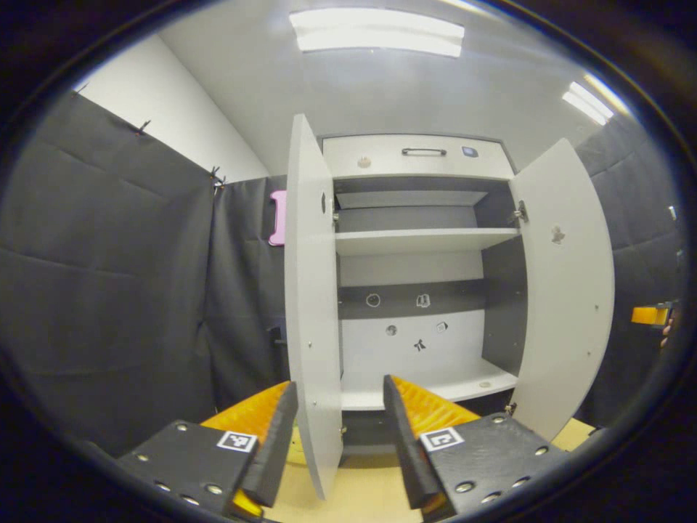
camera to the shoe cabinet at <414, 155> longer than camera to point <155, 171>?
no

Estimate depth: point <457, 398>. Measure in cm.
about 45.4 centimetres

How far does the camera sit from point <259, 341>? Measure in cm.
about 82.0 centimetres

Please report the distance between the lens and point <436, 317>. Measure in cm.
about 69.3 centimetres

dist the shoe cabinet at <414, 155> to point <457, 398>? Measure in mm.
about 717 millimetres

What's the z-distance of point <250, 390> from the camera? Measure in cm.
about 79.1 centimetres

